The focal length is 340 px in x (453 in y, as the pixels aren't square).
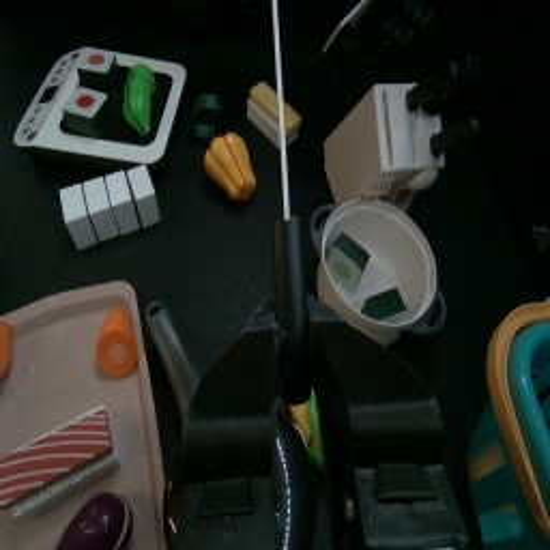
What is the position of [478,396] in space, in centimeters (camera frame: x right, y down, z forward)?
(22.6, 9.5, 37.3)

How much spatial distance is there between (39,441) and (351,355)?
0.28m

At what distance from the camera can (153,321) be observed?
0.32m

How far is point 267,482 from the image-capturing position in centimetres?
7.2

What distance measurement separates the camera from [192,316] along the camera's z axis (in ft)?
1.20

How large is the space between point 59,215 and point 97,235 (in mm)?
61

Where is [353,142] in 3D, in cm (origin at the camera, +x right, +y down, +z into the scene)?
(9.4, -12.7, 40.7)

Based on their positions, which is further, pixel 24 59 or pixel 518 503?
pixel 24 59

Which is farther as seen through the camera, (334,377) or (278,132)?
(278,132)

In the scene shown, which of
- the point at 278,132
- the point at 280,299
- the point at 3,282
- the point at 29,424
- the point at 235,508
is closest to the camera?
the point at 235,508

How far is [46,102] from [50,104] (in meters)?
0.03

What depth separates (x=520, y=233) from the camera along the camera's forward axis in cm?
48.9

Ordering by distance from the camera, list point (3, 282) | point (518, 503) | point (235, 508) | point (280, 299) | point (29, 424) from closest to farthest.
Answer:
point (235, 508), point (280, 299), point (518, 503), point (29, 424), point (3, 282)

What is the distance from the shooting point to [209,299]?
376 mm

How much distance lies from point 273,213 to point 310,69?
10.66 inches

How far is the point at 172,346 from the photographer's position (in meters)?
0.31

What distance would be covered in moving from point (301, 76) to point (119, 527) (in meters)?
0.55

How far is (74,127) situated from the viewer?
0.41 meters

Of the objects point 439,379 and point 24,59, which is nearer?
point 439,379

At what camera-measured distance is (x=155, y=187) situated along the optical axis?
1.426 ft

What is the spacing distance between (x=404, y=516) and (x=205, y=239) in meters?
0.37

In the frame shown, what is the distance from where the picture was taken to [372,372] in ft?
0.28

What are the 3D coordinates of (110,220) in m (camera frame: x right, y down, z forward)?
(-0.185, -0.053, 0.378)
